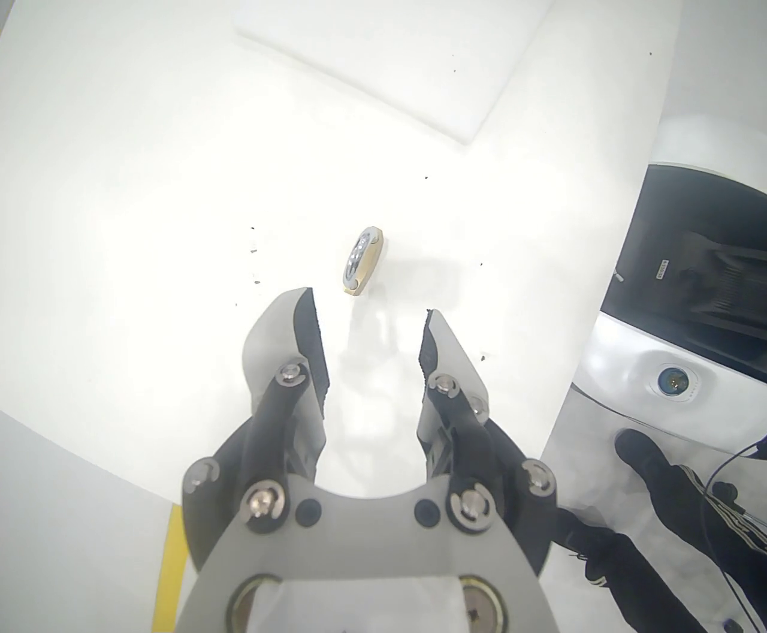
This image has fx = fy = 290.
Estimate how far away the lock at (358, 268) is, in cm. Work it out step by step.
Real span ≈ 4.2 cm
Opposite edges: (347, 293), (378, 227)
Apparent span = sqrt((378 - 347)^2 + (293 - 227)^2) = 73 px
Distance from the camera = focal length * real span / apparent span = 290 * 4.2 / 73 = 16.7 cm
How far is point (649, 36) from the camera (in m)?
0.18
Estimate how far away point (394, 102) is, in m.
0.20
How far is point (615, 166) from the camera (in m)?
0.19
